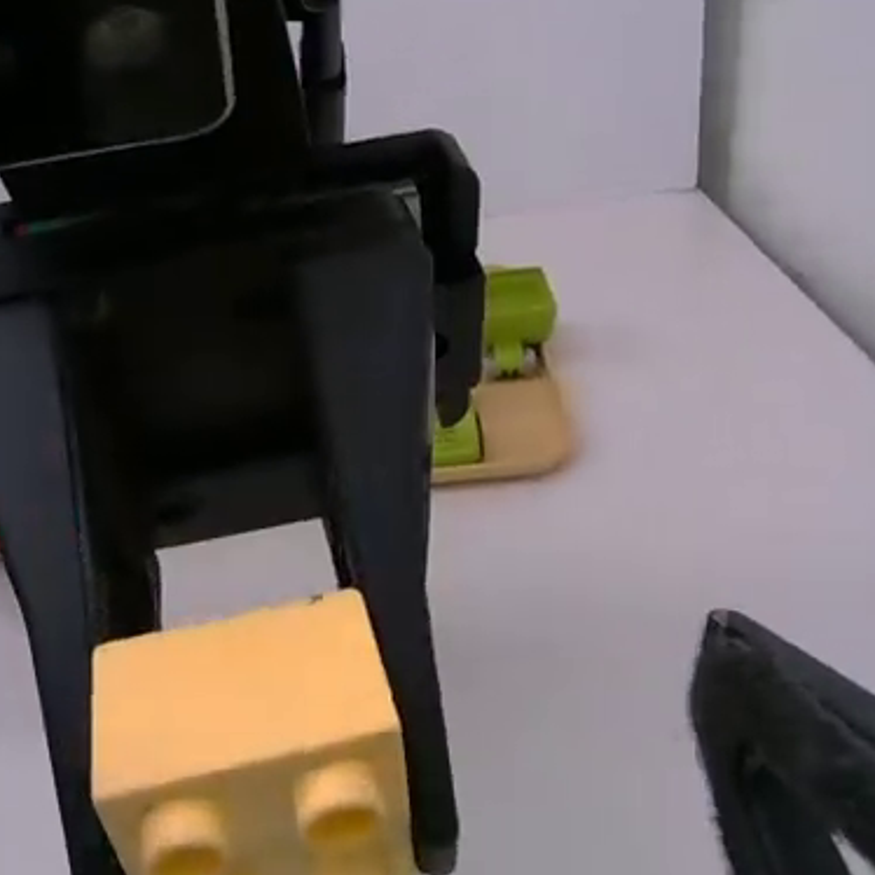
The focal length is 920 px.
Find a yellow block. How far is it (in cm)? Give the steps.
Position in the image: (251, 728)
Edge pixels: (91, 756), (399, 733)
Size in the image = sqrt((399 - 91)**2 + (756 - 733)**2) = 309 px
Physical size ~ 3.2 cm
Distance from the camera = focal length * physical size / size in the image = 920 * 3.2 / 309 = 9.5 cm
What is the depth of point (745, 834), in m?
0.083
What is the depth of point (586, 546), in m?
0.457
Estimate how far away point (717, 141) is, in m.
0.834
